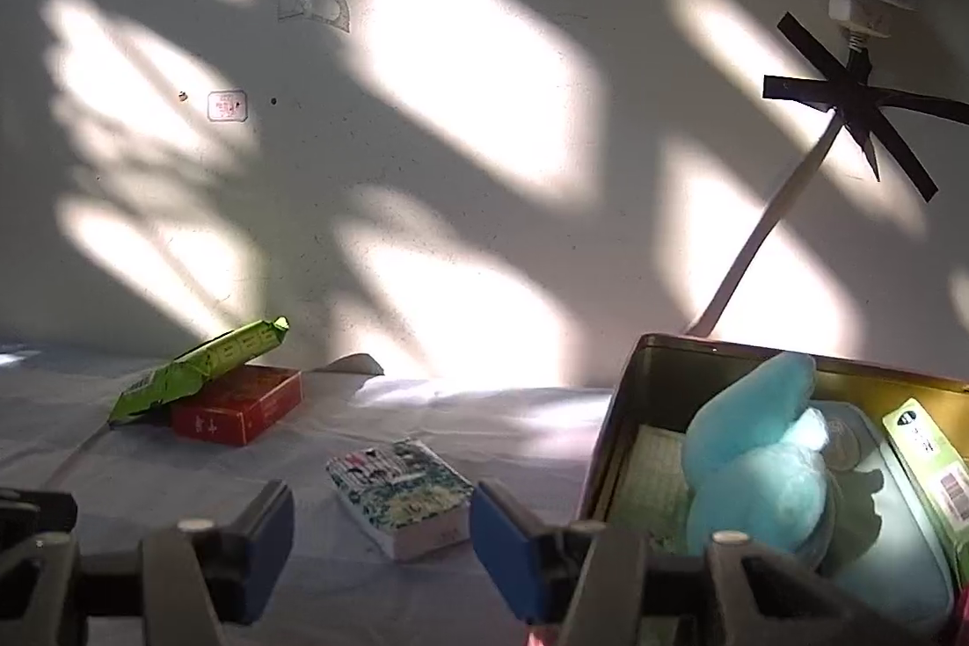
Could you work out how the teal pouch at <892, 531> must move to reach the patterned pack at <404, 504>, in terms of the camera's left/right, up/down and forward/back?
22.3 centimeters left, 1.0 centimeters up, 7.6 centimeters forward
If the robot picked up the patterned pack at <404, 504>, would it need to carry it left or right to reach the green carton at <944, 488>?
Right
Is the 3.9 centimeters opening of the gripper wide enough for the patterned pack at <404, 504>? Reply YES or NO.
NO
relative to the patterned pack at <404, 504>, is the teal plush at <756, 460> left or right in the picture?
Right
